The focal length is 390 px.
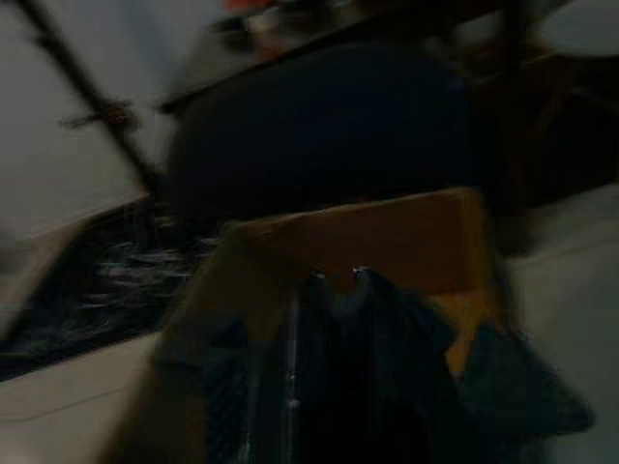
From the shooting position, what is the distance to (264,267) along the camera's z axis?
0.557 meters

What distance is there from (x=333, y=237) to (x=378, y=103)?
0.548ft

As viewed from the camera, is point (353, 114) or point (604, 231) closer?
point (353, 114)

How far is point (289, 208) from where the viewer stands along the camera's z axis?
0.511 metres

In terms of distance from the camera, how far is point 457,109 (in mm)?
425

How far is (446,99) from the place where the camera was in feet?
1.396

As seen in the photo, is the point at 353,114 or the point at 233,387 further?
the point at 353,114

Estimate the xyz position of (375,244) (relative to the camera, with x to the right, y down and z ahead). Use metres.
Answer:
(0.084, 0.021, 0.492)

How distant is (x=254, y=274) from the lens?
54.8 cm

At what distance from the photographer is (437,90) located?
426 mm

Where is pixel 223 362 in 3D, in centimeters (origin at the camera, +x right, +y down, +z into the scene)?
(-1.7, 2.7, 8.0)

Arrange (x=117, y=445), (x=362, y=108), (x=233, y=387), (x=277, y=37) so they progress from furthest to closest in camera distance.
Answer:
1. (x=277, y=37)
2. (x=362, y=108)
3. (x=117, y=445)
4. (x=233, y=387)

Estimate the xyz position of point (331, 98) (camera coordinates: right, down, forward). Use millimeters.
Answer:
(27, -150, 463)

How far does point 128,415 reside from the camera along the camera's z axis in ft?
1.163

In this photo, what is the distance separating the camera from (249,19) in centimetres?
99.1

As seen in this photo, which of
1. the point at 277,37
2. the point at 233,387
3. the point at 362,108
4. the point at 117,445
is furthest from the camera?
the point at 277,37

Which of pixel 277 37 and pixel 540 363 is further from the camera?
pixel 277 37

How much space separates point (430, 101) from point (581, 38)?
0.809 m

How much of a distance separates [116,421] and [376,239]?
327mm

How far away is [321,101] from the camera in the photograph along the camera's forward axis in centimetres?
46.6

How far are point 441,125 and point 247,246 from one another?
28.4 centimetres

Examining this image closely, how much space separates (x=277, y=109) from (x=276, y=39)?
392 mm
